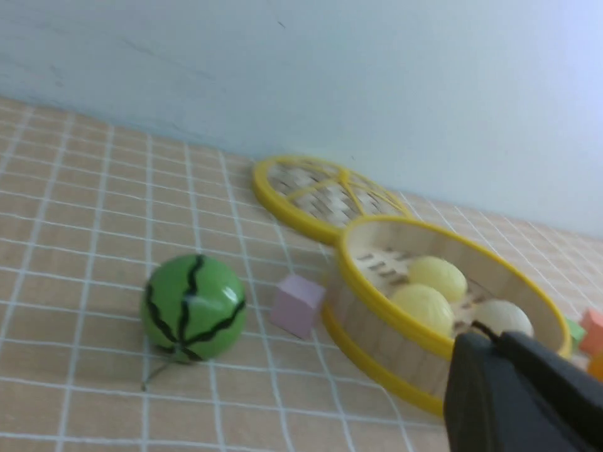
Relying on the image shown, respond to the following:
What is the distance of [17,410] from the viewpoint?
328 millimetres

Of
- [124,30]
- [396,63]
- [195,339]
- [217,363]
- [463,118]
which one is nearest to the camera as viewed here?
[195,339]

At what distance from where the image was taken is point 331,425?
41.1cm

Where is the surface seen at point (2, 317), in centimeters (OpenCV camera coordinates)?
(-20.9, 6.4, 38.7)

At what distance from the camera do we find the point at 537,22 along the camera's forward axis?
0.798m

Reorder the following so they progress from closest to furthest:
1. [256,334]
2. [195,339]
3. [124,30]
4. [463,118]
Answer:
1. [195,339]
2. [256,334]
3. [124,30]
4. [463,118]

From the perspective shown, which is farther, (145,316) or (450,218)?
(450,218)

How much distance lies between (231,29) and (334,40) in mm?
136

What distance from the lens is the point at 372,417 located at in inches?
17.09

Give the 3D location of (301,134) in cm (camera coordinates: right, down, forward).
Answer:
(-0.1, -13.0, 81.0)

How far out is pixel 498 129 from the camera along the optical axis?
0.873 meters

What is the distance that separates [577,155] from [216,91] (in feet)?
1.898

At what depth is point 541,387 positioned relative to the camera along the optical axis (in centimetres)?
9.7

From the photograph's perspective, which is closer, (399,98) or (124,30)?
(124,30)

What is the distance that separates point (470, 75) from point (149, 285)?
1.973 feet

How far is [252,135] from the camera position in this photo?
0.794 m

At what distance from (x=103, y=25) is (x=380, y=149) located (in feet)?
1.363

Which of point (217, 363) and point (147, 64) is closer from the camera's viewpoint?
point (217, 363)

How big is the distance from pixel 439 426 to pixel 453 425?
367 mm

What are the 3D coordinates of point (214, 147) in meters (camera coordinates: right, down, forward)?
(-0.122, -0.110, 0.791)

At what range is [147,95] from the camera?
73.7 cm

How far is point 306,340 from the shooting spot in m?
0.489

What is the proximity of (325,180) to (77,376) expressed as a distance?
0.448 metres
